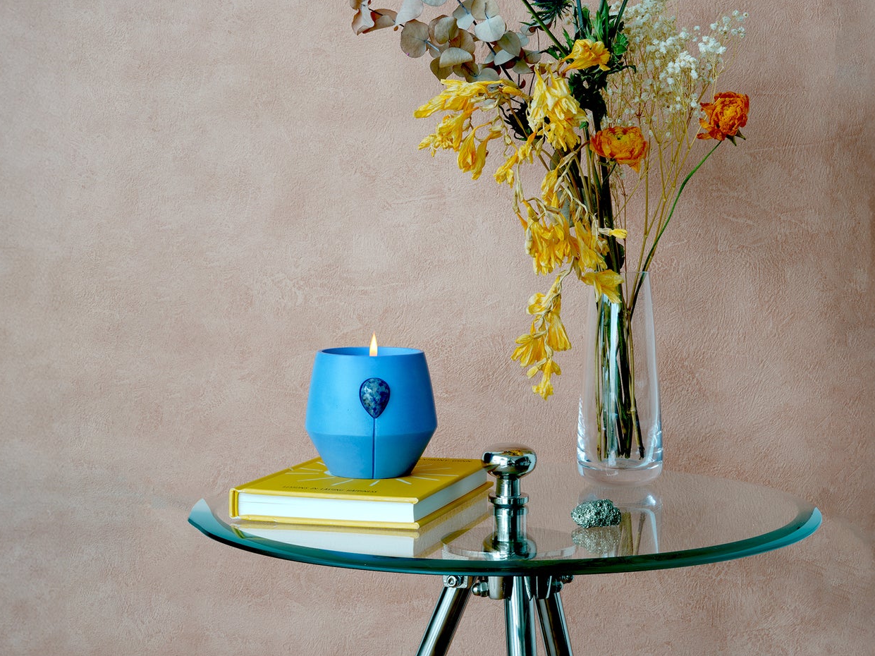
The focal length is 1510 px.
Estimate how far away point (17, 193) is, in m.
1.610
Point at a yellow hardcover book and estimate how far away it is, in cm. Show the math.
Pixel: (356, 494)
Endpoints: (230, 503), (484, 480)
Span in the image = √((484 − 230)² + (503 − 480)²) = 255 px
Actual span ≈ 19.2 cm
Distance = focal length × actual span ÷ span in the image = 1510 × 19.2 ÷ 255 = 113.7 cm
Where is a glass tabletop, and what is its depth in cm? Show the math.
Pixel: (550, 529)
Endpoints: (193, 524), (820, 519)
Span in the image = √((820 − 193)² + (524 − 519)²) = 627 px
Actual span ≈ 45.9 cm
Distance = focal length × actual span ÷ span in the image = 1510 × 45.9 ÷ 627 = 110.5 cm
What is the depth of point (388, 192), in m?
1.555
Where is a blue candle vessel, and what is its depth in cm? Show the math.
Pixel: (370, 410)
Endpoints: (367, 349), (369, 477)
Span in the image = √((369 − 367)² + (477 − 349)²) = 128 px
Actual span ≈ 10.0 cm
Distance = focal length × actual span ÷ span in the image = 1510 × 10.0 ÷ 128 = 118.0 cm
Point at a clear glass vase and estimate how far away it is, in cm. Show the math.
Pixel: (620, 389)
Endpoints: (618, 481), (624, 277)
Span in the image = √((624 − 618)² + (481 − 277)²) = 204 px
Actual span ≈ 17.1 cm
Distance = focal length × actual span ÷ span in the image = 1510 × 17.1 ÷ 204 = 126.6 cm
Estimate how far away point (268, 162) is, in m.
1.574
